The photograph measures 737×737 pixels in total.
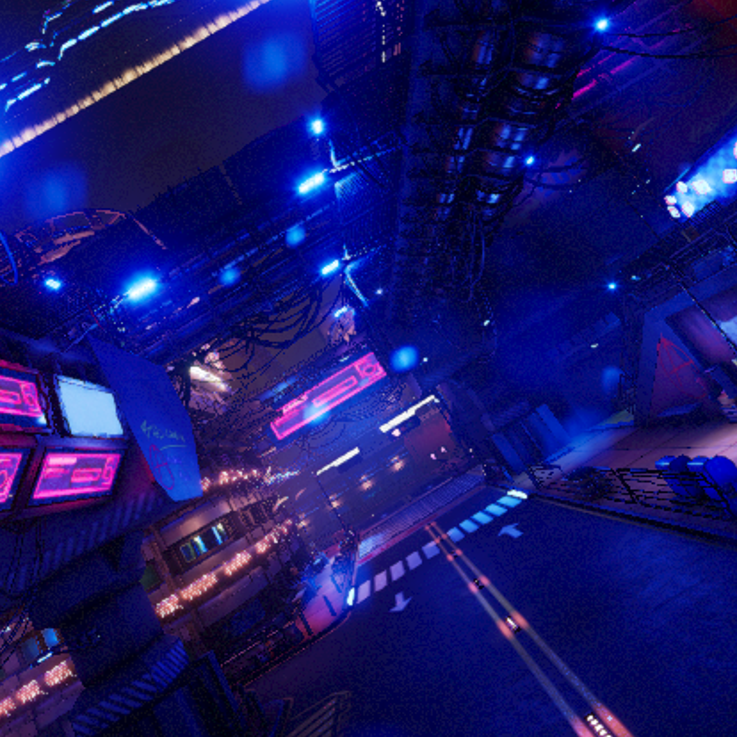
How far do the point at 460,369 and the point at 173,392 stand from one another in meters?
20.2

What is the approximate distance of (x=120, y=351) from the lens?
20225 millimetres

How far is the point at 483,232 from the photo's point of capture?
20.3 meters

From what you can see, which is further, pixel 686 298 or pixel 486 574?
pixel 486 574

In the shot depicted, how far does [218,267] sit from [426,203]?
40.3ft

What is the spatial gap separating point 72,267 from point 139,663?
52.3 feet

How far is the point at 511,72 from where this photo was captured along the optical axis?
43.4 ft

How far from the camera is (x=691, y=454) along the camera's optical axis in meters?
21.2

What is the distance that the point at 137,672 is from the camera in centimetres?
1724

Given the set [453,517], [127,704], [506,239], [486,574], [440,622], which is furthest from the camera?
[506,239]

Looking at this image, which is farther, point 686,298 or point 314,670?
point 314,670

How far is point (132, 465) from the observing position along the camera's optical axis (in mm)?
17194

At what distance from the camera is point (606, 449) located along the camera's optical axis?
29.7 metres

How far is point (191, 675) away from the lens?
61.5ft

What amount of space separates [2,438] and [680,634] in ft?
44.7

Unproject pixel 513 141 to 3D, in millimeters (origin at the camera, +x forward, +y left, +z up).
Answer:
(15599, -3903, 6295)

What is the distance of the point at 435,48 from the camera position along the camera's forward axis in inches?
485

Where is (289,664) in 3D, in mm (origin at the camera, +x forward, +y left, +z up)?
(25986, 3631, -12701)

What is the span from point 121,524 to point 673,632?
14.4 meters

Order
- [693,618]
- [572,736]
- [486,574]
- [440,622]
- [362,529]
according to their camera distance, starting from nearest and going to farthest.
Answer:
[572,736] < [693,618] < [440,622] < [486,574] < [362,529]

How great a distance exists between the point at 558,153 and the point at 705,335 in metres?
25.5

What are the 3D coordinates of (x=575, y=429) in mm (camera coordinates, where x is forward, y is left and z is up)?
(39067, -13046, -3651)

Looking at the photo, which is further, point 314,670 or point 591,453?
point 591,453
